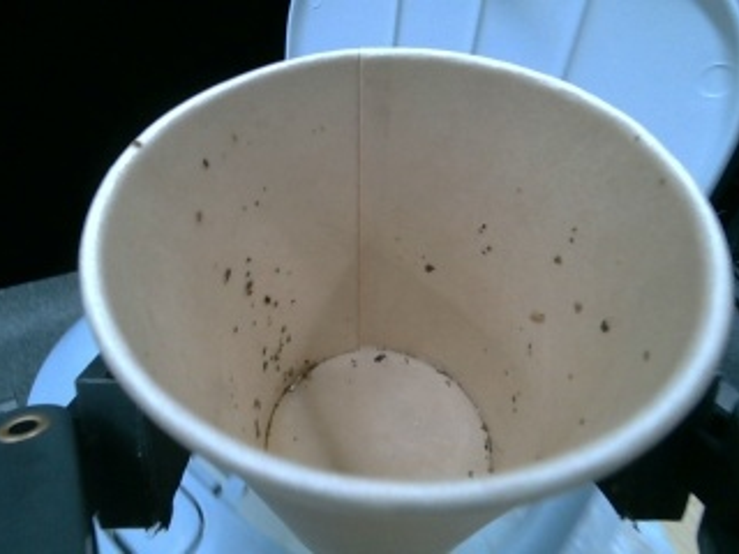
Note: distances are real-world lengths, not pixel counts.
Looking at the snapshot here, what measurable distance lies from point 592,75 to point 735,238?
164.7 cm

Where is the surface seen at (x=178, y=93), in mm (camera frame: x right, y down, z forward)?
(-470, -453, 1201)

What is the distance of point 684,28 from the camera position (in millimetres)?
147

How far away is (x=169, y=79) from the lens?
1.17 metres

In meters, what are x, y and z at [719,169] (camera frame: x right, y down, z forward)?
(0.098, -0.030, 0.149)

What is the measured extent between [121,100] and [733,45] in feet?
4.16

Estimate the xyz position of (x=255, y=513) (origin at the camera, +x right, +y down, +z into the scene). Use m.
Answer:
(-0.033, 0.068, 0.140)

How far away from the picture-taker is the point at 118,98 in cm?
113.9

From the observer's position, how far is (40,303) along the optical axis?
136.0cm

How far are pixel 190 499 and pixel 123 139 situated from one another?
1270 millimetres

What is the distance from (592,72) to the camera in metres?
0.16

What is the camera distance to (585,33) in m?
0.16

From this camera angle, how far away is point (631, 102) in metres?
0.16

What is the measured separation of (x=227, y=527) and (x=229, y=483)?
0.01 metres

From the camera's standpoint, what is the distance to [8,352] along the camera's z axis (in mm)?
1240

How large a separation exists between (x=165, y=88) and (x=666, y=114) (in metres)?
1.25

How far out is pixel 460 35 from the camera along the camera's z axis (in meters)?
0.18
